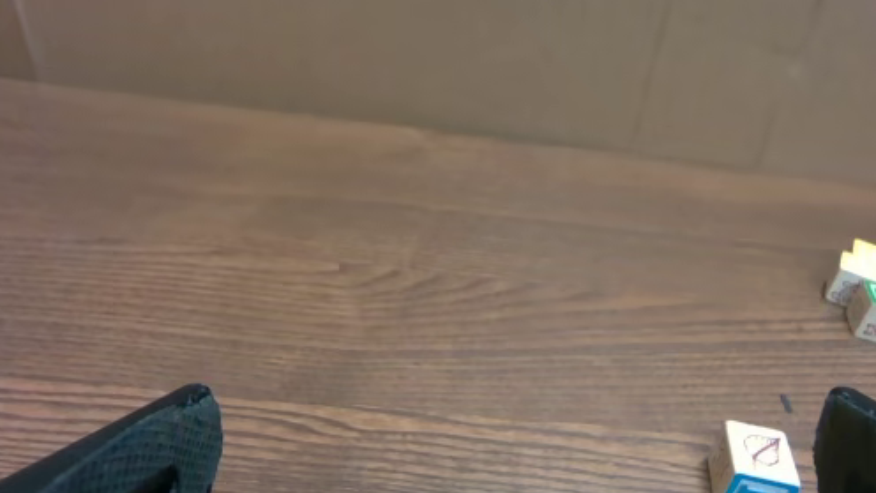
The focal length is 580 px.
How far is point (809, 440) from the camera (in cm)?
9.0
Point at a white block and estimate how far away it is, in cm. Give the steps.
Location: (753, 476)
Opposite edges: (709, 463), (799, 482)
Span in the image = √((799 - 709)² + (482 - 463)²) = 92 px
True span ≈ 4.1 cm
Depth = focal length × true span / span in the image = 580 × 4.1 / 92 = 25.8 cm
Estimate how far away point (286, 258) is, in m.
0.39
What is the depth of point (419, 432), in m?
0.29
